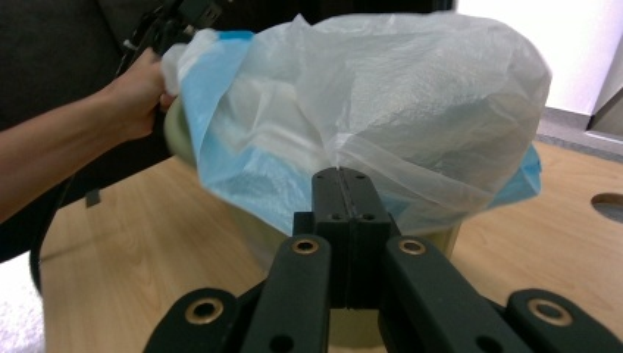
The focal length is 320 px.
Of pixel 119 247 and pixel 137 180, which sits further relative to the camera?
pixel 137 180

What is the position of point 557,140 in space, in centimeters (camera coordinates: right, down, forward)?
(113.0, -16.2, 145.0)

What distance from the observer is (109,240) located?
416mm

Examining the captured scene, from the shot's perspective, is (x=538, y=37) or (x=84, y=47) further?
(x=538, y=37)

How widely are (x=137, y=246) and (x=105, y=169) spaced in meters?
0.890

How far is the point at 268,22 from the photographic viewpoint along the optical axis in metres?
1.324

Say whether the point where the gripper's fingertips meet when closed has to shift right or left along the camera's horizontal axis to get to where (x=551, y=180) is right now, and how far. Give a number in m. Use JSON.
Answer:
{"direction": "right", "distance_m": 0.278}

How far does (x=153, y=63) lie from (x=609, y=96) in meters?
1.950

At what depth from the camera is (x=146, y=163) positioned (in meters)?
1.220

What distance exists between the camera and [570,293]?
26.6cm

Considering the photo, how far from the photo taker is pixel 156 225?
16.77 inches

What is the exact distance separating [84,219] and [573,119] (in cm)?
188.3

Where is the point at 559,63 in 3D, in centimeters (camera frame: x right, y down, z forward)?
(112.5, -50.7, 143.5)

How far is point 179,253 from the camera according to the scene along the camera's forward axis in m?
0.377

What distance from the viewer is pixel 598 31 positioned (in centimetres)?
129.0

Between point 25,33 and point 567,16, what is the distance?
1961mm

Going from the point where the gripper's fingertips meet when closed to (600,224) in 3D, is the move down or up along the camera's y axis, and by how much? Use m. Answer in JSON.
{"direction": "down", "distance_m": 0.042}

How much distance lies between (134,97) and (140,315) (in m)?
0.214

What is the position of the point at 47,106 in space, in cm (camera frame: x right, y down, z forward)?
(-84.0, -22.2, 101.3)

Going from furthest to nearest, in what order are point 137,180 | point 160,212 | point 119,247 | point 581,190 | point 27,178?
1. point 137,180
2. point 160,212
3. point 119,247
4. point 581,190
5. point 27,178

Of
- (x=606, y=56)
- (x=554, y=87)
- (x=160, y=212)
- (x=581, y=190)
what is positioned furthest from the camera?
(x=554, y=87)

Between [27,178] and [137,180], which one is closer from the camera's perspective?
[27,178]

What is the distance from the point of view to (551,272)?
0.283 metres

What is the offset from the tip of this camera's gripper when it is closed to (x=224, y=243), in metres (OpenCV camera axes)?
(-0.111, 0.073, 0.266)

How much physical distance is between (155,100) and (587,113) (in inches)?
71.61

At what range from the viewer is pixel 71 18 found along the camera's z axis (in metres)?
0.971

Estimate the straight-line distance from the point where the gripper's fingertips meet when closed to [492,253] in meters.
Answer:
0.268
